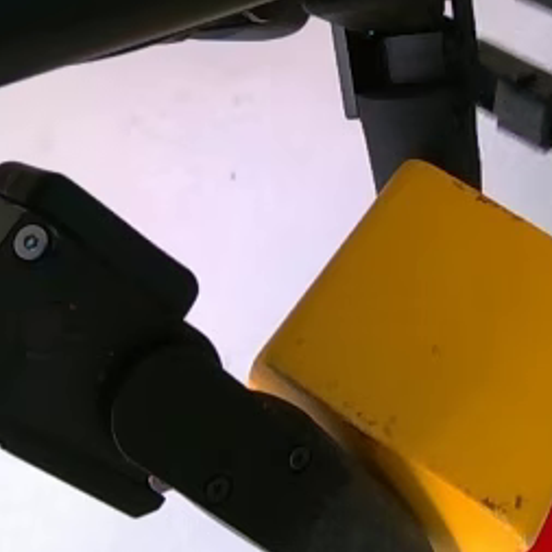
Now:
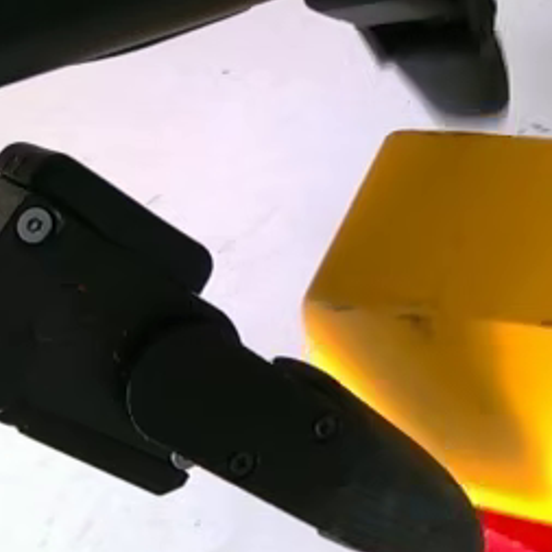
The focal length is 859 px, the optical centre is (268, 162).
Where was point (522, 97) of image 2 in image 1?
hidden
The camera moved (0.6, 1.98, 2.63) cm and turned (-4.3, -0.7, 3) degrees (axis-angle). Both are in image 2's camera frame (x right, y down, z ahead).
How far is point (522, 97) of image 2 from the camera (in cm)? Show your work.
In image 1: hidden, so can't triangulate
Depth ≈ 32.3 cm
